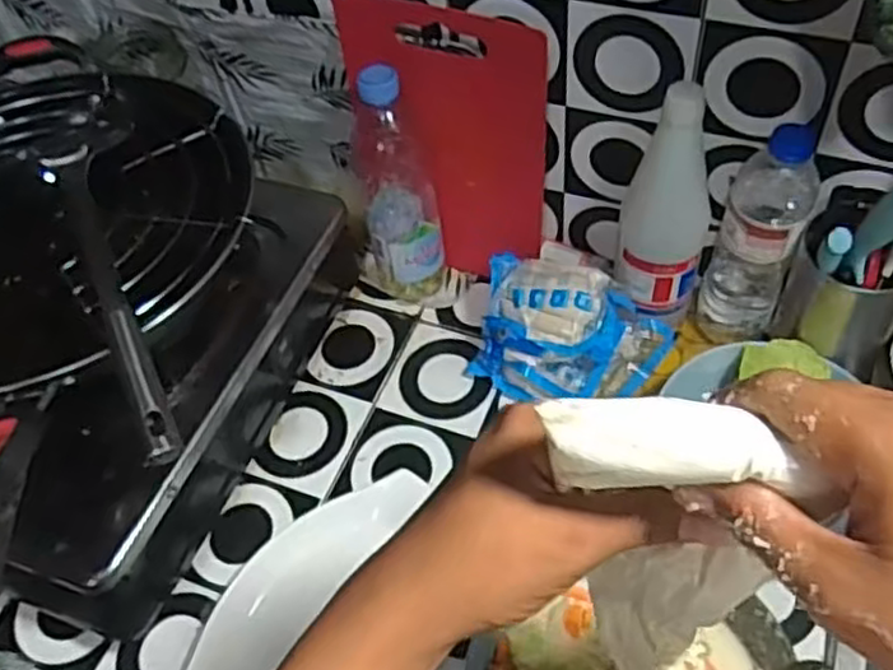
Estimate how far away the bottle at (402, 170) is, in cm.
76.1
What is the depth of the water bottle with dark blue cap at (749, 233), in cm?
70.0
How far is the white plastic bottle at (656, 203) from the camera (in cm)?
69.0
